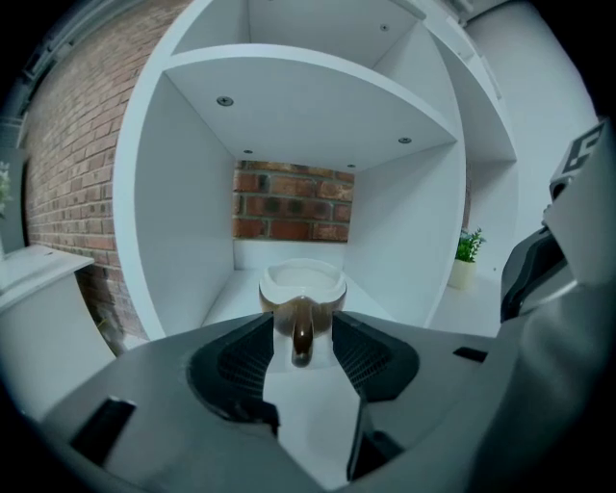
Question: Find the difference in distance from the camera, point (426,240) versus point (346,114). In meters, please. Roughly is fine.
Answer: 0.04 m.

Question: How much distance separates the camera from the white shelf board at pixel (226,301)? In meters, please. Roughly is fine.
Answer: 0.19 m.

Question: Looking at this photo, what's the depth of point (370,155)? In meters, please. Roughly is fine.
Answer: 0.18 m.

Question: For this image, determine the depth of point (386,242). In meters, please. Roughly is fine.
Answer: 0.20 m.

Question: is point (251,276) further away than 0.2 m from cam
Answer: Yes.

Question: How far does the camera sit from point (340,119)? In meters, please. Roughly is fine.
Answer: 0.12 m.

